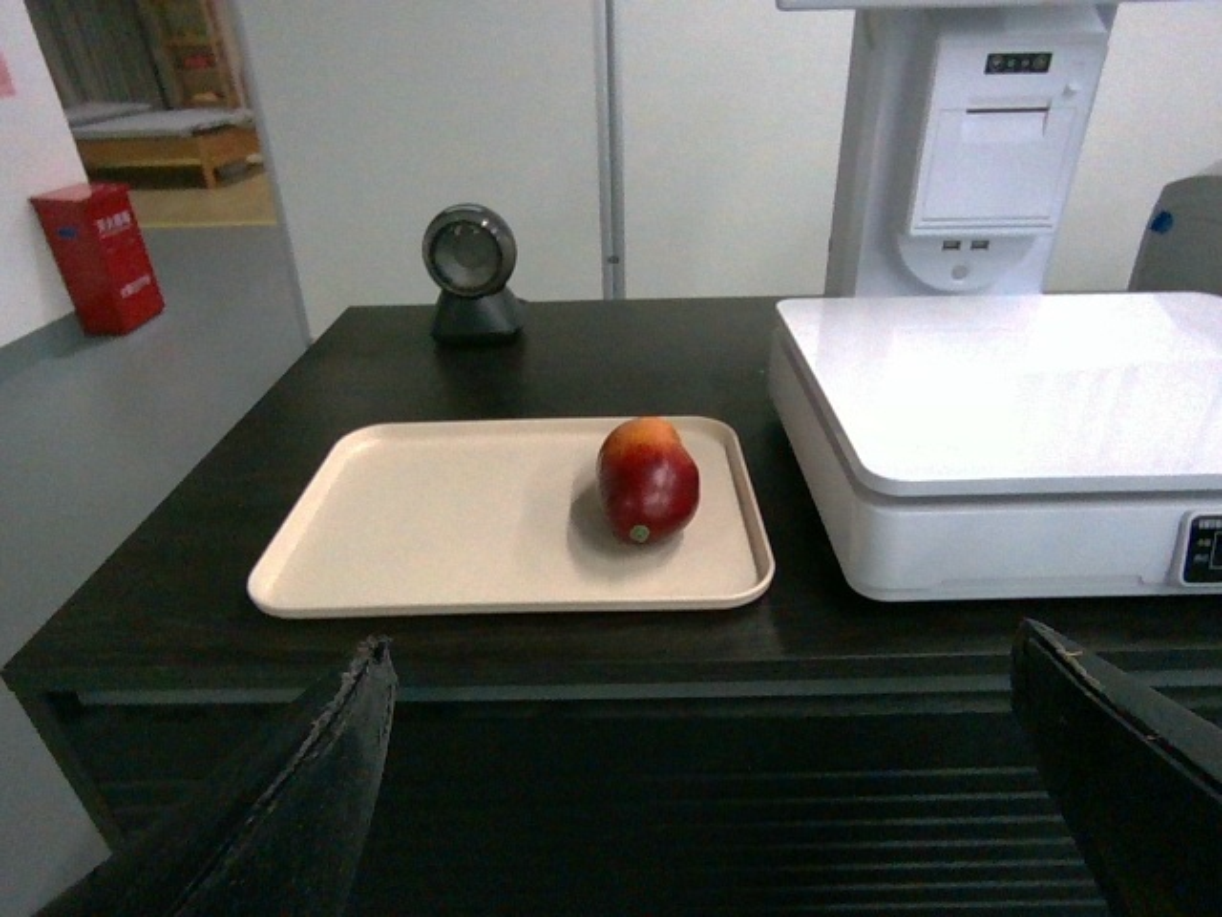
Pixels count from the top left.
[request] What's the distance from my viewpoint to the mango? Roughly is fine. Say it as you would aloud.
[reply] eighteen inches
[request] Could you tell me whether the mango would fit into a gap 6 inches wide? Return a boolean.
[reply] true
